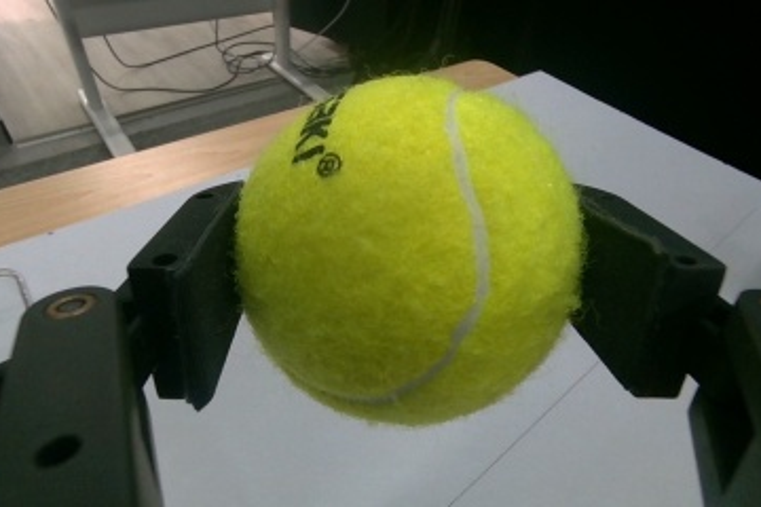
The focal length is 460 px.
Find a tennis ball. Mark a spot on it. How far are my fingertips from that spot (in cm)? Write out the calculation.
Where the fingertips would meet: pixel (389, 233), depth ≈ 10.8 cm
Tennis ball: pixel (409, 222), depth ≈ 7.4 cm
Forward = object depth - fingertip depth = 7.4 - 10.8 = -3.4 cm
Right of the fingertips ≈ 0.2 cm
Down from the fingertips ≈ 0.0 cm
Distance = sqrt(forward^2 + right^2 + down^2) = sqrt((-3.4)^2 + 0.2^2 + 0.0^2) = 3.4 cm
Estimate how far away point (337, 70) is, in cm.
207.7
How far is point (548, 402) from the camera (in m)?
0.272
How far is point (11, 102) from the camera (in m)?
1.649
